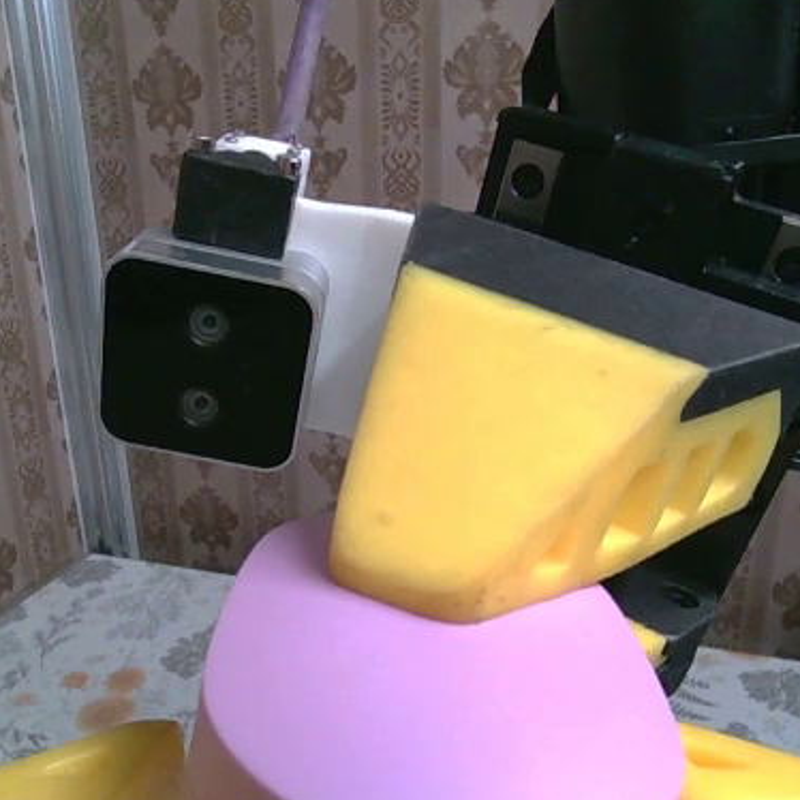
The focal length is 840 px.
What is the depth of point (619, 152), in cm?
13.7
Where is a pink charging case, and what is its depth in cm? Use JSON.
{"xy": [418, 790], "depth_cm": 6.0}
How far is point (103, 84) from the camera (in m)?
0.74
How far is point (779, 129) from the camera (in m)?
0.19
